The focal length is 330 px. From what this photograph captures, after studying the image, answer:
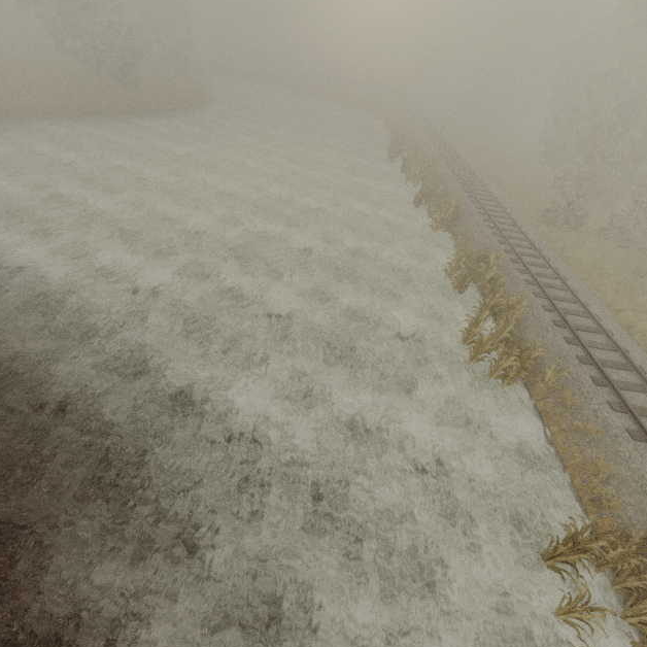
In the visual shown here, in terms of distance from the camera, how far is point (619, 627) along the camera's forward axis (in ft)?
22.9

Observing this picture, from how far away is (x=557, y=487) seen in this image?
29.9 feet

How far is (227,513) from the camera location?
7411mm

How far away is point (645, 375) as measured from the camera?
37.6ft

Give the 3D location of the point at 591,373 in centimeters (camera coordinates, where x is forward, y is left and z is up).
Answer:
(1148, -937, -174)

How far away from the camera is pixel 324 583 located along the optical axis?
6767 millimetres

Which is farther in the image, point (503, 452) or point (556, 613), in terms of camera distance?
point (503, 452)

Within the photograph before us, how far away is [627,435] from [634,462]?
0.89 metres

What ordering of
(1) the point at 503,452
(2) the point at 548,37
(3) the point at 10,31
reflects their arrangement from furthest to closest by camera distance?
(3) the point at 10,31 > (2) the point at 548,37 > (1) the point at 503,452

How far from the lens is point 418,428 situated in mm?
9889

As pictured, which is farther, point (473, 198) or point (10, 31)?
point (10, 31)

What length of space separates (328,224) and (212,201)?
22.5ft

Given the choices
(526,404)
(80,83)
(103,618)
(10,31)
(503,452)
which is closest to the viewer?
(103,618)

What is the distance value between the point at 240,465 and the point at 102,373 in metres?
4.94

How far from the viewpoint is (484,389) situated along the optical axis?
11442 millimetres

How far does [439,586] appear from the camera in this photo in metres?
7.05

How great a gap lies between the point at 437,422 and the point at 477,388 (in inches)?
94.1

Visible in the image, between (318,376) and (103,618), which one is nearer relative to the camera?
(103,618)

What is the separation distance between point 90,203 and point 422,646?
21268 mm

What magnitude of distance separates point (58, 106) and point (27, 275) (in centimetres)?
2364

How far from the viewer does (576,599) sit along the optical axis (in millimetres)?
6472
